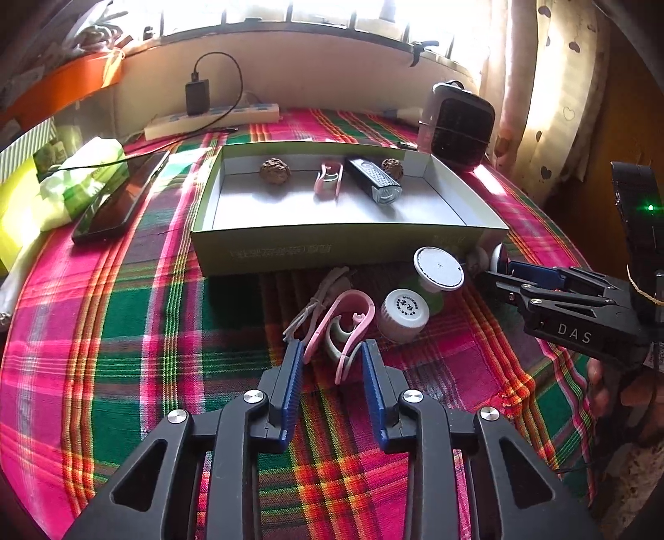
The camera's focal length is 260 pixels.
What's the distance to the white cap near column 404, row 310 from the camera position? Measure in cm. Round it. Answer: 13 centimetres.
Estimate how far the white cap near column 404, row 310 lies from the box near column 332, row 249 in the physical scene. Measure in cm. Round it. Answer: 6 centimetres.
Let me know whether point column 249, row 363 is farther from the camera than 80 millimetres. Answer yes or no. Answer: Yes.
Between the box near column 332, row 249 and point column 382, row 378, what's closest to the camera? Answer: Point column 382, row 378.
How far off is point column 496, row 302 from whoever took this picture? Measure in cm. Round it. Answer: 17 centimetres.
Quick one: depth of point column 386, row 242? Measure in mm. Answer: 159 millimetres.
